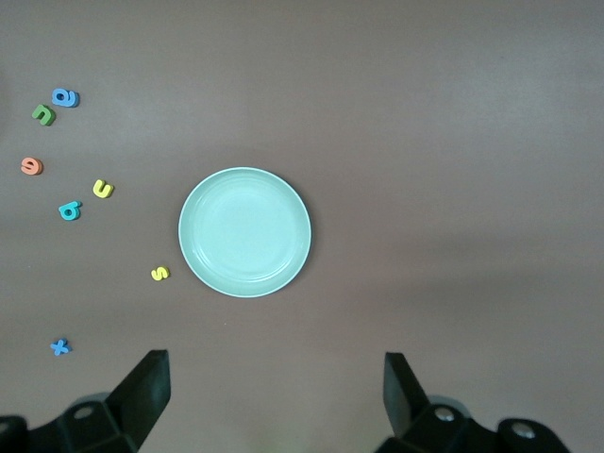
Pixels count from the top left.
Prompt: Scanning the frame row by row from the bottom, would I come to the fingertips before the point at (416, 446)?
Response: No.

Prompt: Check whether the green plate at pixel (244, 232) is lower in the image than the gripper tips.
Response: No.

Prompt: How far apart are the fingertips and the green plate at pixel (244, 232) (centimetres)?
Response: Around 41.3 cm, I'd say.

